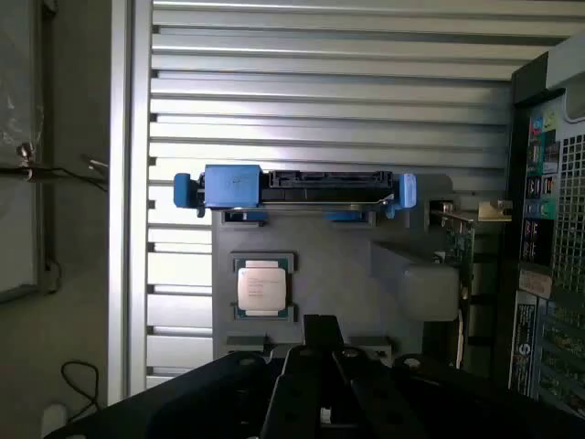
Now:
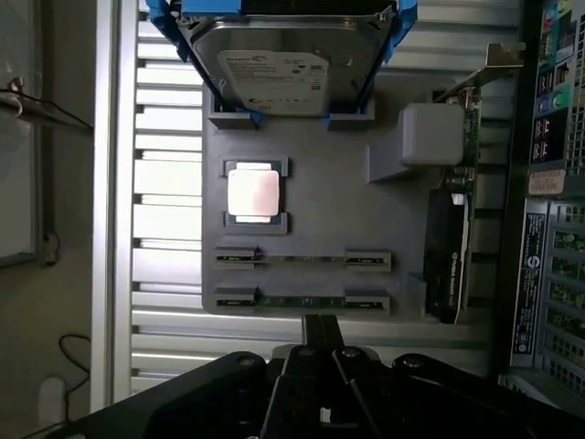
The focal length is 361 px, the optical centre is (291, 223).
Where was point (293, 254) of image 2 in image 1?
[300, 342]
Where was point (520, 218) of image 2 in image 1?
[512, 306]
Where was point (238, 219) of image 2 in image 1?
[247, 313]
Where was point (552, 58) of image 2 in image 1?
[539, 167]
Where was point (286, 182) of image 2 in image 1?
[292, 276]
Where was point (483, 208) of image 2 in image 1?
[477, 295]
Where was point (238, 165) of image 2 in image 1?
[246, 263]
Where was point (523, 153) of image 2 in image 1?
[514, 247]
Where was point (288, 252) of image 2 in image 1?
[295, 340]
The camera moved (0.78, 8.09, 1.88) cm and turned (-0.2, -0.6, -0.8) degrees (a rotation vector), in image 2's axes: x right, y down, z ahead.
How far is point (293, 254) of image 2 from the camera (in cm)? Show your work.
In image 1: (300, 342)
Lens distortion: small
Without the rotation = (300, 342) rotated by (0.2, 0.6, 0.8) degrees = (302, 341)
Parallax in y = 341 - 254 = 87 px
Pixels from centre = 341 - 223 = 118 px
Depth = (focal length · move down - pixels from centre · move ahead) / parallax = (361 · 8.09 - 118 · 1.88) / 87 = (2920.49 - 221.84) / 87 = 2698.65 / 87 = 31.0 cm
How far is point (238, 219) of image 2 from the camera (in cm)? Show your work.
In image 1: (247, 313)
Lens distortion: small
Without the rotation = (247, 313) rotated by (0.2, 0.6, 0.8) degrees = (250, 311)
Parallax in y = 311 - 219 = 92 px
Pixels from centre = 311 - 223 = 88 px
Depth = (focal length · move down - pixels from centre · move ahead) / parallax = (361 · 8.09 - 88 · 1.88) / 92 = (2920.49 - 165.44) / 92 = 2755.05 / 92 = 29.9 cm
